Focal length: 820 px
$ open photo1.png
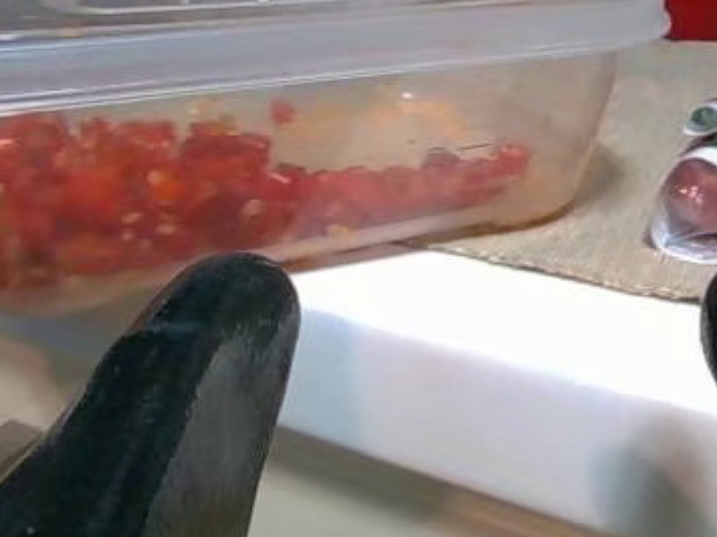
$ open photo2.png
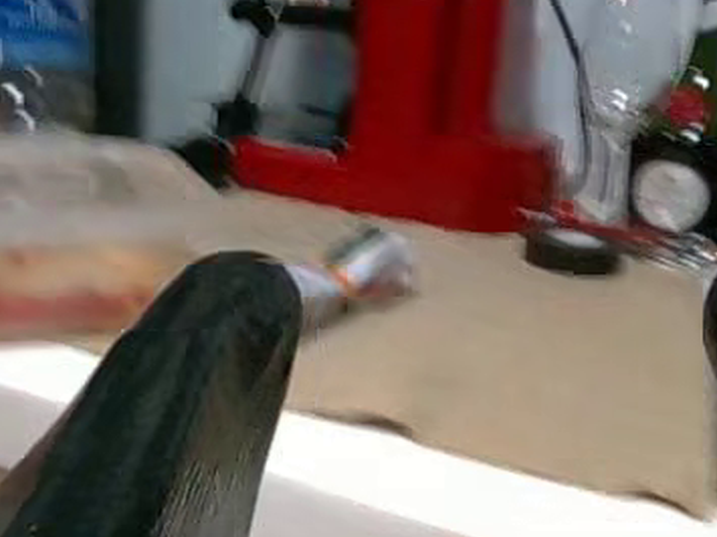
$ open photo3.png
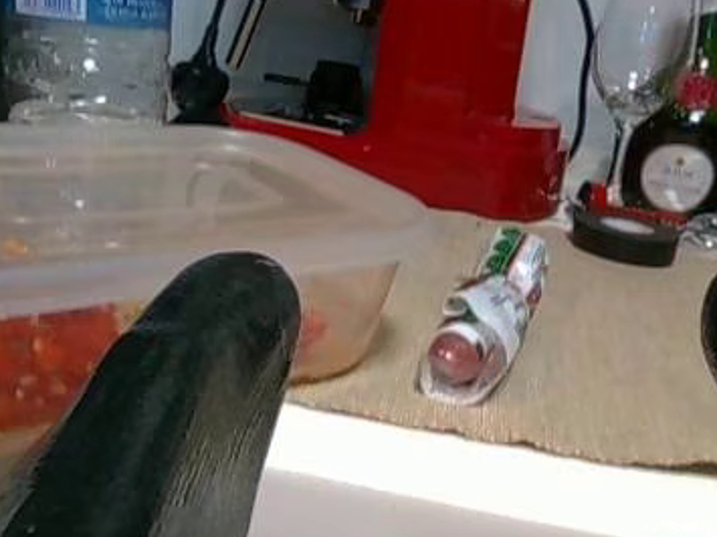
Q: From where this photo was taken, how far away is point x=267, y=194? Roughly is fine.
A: approx. 311 mm
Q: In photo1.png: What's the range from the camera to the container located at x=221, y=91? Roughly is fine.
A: approx. 146 mm
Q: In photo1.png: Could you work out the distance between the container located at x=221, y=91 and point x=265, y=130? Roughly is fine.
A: approx. 16 mm
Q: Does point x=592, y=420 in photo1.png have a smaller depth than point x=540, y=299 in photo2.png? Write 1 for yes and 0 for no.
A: 1
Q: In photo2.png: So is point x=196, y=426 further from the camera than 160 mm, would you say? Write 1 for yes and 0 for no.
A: 0
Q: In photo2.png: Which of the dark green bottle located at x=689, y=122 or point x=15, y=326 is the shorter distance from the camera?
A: point x=15, y=326
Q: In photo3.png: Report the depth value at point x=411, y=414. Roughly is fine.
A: approx. 269 mm
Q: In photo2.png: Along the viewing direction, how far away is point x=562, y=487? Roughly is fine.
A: approx. 262 mm
